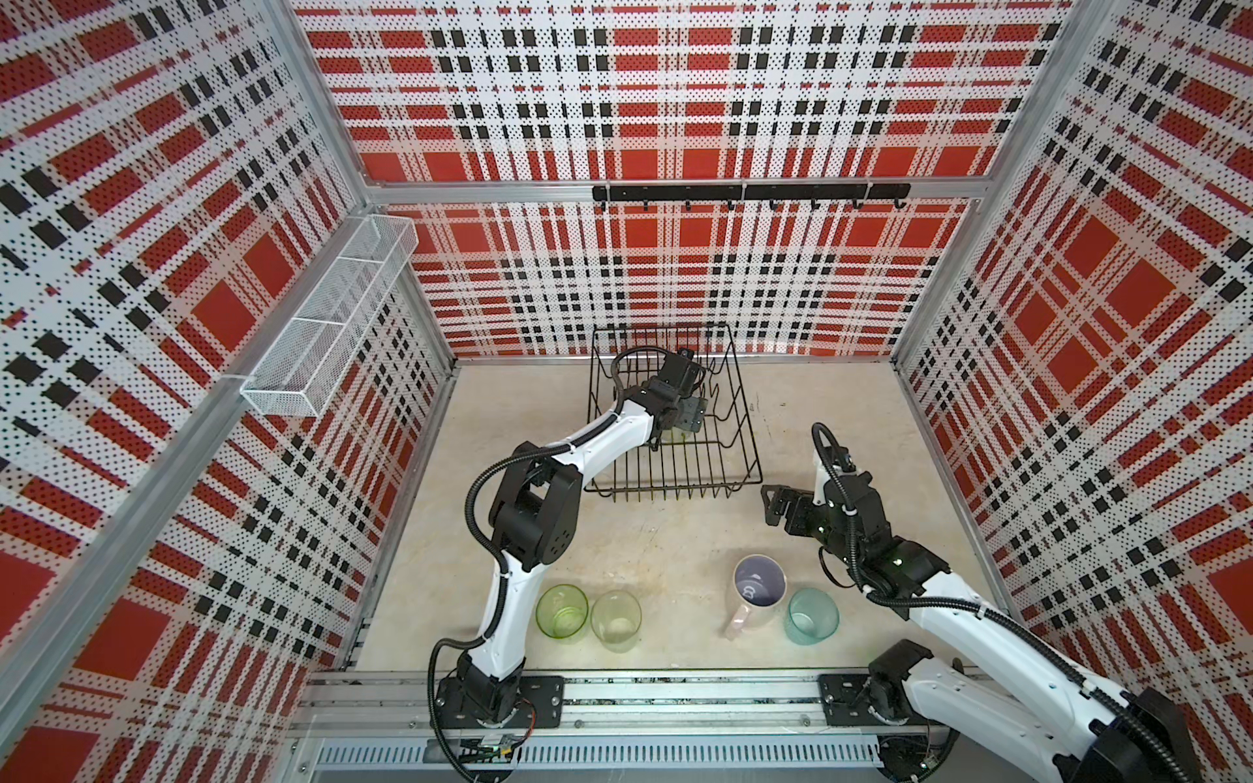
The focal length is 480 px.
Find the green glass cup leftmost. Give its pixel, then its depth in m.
(562, 607), 0.832 m
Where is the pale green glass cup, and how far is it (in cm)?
(616, 608), 73.9 cm
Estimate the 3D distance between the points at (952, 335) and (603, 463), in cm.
89.1
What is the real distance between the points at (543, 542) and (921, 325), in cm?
103.5
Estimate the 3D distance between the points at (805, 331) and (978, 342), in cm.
38.2
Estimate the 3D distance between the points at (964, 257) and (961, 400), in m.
0.302
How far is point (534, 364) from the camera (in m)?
1.277
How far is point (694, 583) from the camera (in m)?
0.887
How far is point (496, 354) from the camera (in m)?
1.285
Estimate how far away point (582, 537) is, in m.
0.929
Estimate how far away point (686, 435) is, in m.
1.045
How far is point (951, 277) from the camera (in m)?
1.039
